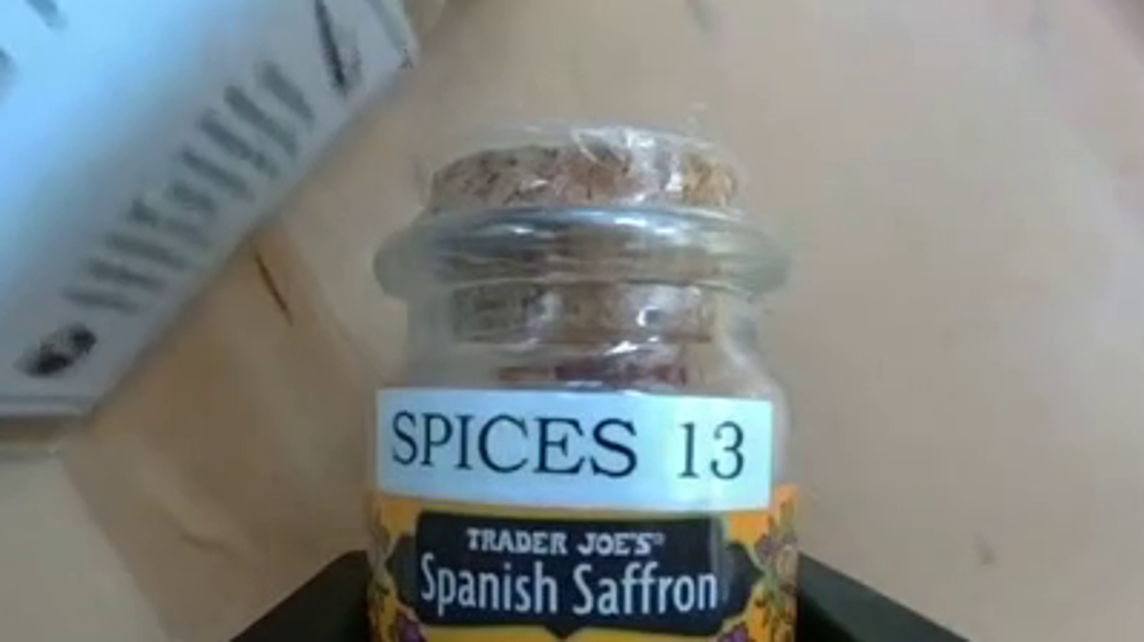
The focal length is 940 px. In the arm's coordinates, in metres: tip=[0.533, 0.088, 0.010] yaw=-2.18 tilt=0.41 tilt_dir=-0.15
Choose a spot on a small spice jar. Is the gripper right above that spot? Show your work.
Small spice jar: at (586, 545)
Spot straight below the gripper: (586, 600)
Error right in the picture: about 0.003 m
Error up in the picture: about 0.009 m
Picture right, in the arm's axes = (cos(yaw), sin(yaw)) = (cos(-2.18), sin(-2.18)) = (-0.572, -0.820)
Picture up, in the arm's axes = (-sin(yaw), cos(yaw)) = (0.820, -0.572)
Move = error right * picture right + error up * picture up = 0.003 * (-0.572, -0.820) + 0.009 * (0.820, -0.572) = (0.006, -0.008) m
Goal = tip + move = (0.533, 0.088) + (0.006, -0.008) = (0.539, 0.080) m
Distance to move = sqrt(0.006^2 + (-0.008)^2) = 0.010 m
Lined up (within 0.02 m)? 0.010 < 0.02, so yes
